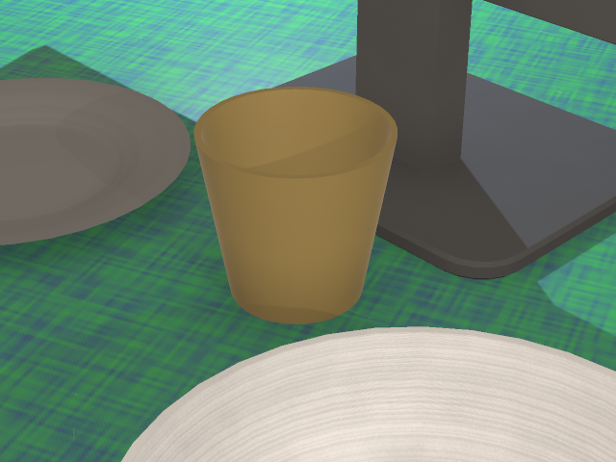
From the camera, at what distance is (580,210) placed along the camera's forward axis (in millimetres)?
603

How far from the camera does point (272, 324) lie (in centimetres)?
53.7

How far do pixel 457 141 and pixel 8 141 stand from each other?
250 millimetres

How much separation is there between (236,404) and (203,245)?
203 mm

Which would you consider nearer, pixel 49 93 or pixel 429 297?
pixel 429 297

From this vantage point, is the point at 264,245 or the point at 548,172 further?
the point at 548,172

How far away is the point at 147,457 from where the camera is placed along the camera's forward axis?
14.41 inches

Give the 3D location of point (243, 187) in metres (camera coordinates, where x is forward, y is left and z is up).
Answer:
(0.494, 0.026, 0.018)

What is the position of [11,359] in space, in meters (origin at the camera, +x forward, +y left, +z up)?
(0.515, 0.126, -0.055)

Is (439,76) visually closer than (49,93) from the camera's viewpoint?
Yes

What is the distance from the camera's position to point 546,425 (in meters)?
0.41

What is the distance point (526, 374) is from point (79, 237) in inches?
10.65

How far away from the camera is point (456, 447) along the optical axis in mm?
419

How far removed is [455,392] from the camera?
1.371ft

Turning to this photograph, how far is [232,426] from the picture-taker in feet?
1.30

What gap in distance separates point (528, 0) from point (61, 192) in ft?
0.84

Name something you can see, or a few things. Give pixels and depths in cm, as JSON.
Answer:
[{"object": "cup", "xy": [295, 220], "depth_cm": 49.8}]

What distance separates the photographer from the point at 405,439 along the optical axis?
1.380 feet
